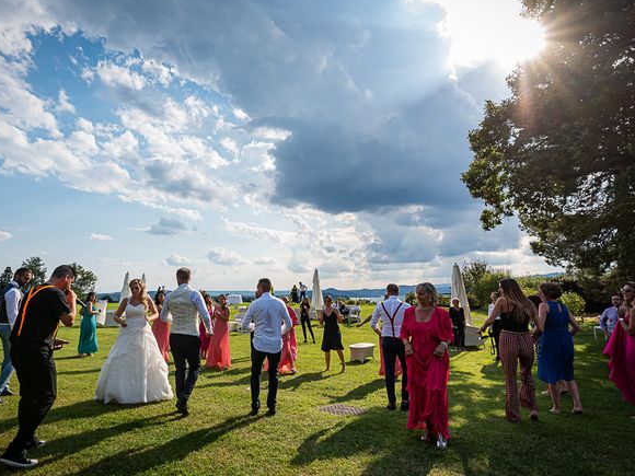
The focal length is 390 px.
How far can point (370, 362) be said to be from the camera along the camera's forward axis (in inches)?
475

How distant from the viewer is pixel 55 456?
4.69m

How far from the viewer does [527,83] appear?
1334 cm

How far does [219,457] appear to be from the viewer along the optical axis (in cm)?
473

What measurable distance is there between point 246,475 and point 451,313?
489 inches

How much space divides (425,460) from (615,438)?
3151 mm

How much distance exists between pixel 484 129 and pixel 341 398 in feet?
39.7

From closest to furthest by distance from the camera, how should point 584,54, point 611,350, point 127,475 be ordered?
point 127,475 → point 611,350 → point 584,54

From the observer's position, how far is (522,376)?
6406mm

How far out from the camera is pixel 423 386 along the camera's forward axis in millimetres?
5464

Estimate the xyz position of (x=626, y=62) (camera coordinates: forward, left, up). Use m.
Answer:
(10.63, -8.53, 4.83)

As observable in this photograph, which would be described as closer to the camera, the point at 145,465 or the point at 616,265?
the point at 145,465

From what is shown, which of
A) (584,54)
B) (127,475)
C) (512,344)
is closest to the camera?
(127,475)

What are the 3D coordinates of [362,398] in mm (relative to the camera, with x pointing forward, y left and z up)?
(7784, -900, -3191)

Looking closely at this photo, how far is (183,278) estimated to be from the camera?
268 inches

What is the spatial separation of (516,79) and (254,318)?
1332 centimetres

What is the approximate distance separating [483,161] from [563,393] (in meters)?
10.6

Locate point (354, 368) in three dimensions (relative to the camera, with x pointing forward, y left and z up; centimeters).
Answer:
(1115, -104, -370)

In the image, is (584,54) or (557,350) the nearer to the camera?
(557,350)

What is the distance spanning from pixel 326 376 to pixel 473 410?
3964mm

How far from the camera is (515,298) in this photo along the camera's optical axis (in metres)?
6.14

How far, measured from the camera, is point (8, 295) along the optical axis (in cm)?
728
